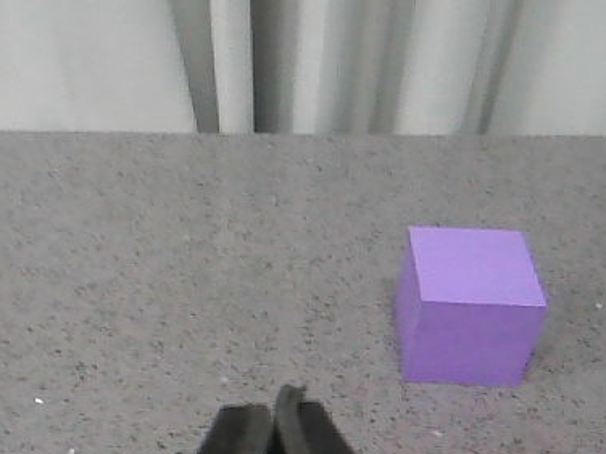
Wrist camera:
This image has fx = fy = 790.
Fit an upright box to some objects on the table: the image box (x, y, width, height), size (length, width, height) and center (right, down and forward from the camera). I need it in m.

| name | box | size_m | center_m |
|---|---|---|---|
| purple cube | [395, 227, 151, 159] | [0.064, 0.058, 0.061] | [0.083, 0.045, 0.422] |

